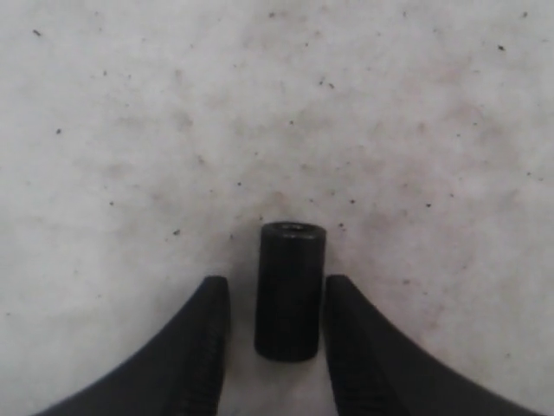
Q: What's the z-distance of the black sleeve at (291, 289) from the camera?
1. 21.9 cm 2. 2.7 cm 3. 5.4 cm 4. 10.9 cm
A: 4.
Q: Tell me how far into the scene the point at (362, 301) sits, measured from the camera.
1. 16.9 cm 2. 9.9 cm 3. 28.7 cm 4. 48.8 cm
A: 2.
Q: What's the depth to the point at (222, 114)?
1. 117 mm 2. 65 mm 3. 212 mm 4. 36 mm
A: 1.
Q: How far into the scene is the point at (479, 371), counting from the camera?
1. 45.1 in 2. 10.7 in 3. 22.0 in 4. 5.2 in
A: 4.
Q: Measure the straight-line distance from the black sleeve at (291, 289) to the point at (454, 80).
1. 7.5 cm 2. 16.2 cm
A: 1.
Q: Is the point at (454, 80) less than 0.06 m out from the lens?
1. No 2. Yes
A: 1.
